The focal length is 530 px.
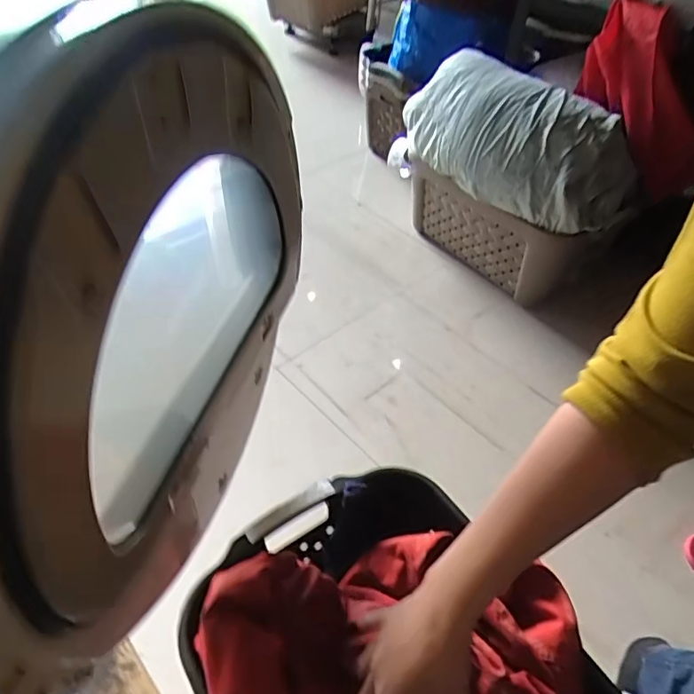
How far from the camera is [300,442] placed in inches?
42.44

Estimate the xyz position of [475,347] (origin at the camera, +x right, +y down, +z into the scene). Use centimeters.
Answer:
(32.7, 0.1, 135.7)

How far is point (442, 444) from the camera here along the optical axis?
1.094 meters

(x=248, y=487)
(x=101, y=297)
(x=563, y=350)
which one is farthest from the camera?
(x=563, y=350)

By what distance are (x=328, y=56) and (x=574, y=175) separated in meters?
1.688

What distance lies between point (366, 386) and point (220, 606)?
2.196 feet

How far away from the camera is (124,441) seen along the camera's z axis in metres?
0.829

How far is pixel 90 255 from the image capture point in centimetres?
27.6

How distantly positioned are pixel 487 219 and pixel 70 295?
116.1 cm

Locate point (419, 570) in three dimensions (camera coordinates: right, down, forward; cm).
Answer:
(8.7, 27.0, 64.3)

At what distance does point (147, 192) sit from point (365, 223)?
128.1cm

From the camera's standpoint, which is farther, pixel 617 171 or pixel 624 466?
pixel 617 171

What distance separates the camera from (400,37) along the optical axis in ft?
5.065

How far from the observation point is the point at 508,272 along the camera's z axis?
1352mm

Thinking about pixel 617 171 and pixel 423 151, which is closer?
pixel 617 171

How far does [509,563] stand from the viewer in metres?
0.392

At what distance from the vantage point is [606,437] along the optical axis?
0.367m

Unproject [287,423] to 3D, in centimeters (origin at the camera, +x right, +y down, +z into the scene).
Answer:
(-12.3, 16.0, 110.9)

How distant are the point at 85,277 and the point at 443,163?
1131mm

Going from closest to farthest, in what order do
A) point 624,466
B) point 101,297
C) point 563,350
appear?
point 101,297, point 624,466, point 563,350

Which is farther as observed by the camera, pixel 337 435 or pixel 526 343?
pixel 526 343

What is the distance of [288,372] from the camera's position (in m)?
1.204

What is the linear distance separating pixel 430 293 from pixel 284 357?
1.630 ft
